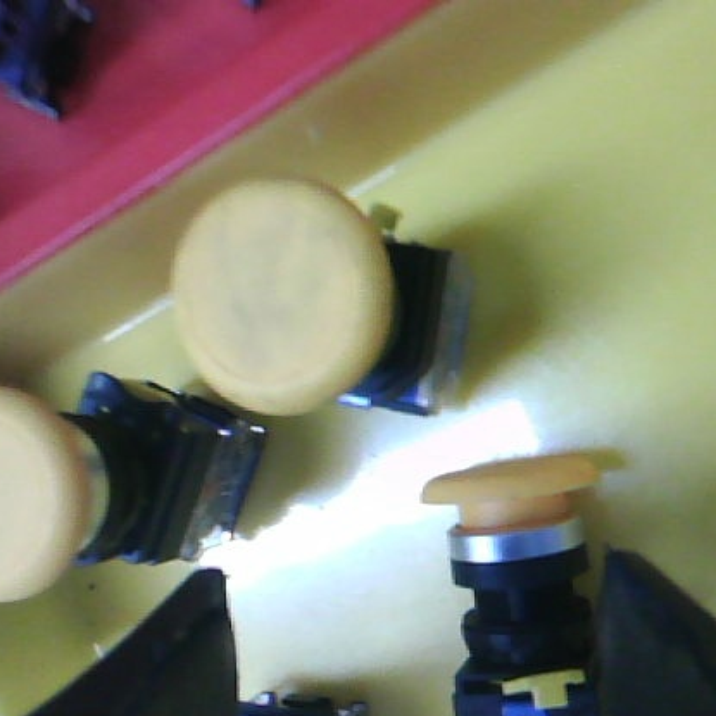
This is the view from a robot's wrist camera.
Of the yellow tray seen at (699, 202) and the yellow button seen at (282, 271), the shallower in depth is the yellow button.
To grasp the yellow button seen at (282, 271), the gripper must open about 3.7 centimeters.
